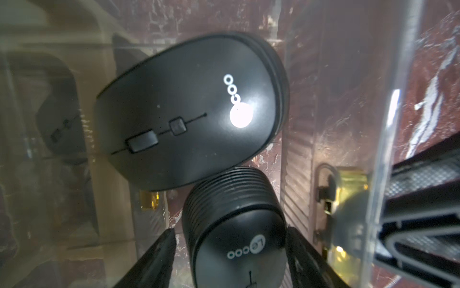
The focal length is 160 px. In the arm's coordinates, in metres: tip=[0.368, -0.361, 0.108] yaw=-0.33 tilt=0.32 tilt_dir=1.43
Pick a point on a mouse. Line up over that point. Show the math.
Mouse: pixel (214, 89)
Where the gripper would land: (234, 177)
Error right in the picture ≈ -0.005 m
Error up in the picture ≈ 0.076 m
Picture right, in the arm's axes = (cos(yaw), sin(yaw)) = (cos(-0.33), sin(-0.33)) = (0.946, -0.324)
Picture up, in the arm's axes = (-sin(yaw), cos(yaw)) = (0.324, 0.946)
Move = error right * picture right + error up * picture up = -0.005 * (0.946, -0.324) + 0.076 * (0.324, 0.946) = (0.020, 0.074) m
New position = tip + move = (0.368, -0.361) + (0.020, 0.074) = (0.388, -0.287) m
Length of the move = sqrt(0.020^2 + 0.074^2) = 0.077 m
Lined up already (within 0.02 m)? 0.077 >= 0.02, so no
